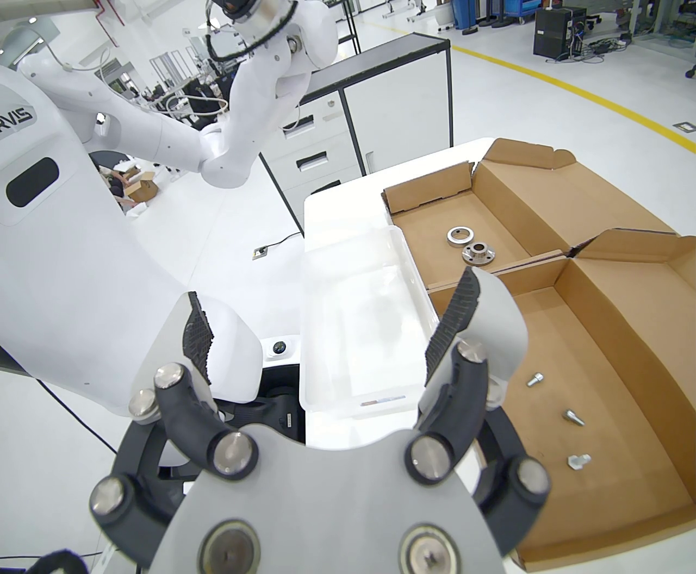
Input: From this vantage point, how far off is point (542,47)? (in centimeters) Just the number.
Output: 274
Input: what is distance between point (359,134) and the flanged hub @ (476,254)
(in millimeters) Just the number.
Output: 714
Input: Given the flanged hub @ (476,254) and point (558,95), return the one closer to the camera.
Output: flanged hub @ (476,254)
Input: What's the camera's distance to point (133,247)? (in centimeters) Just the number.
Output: 37
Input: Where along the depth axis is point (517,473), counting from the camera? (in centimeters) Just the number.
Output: 6
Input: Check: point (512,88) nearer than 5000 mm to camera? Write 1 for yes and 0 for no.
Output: 1
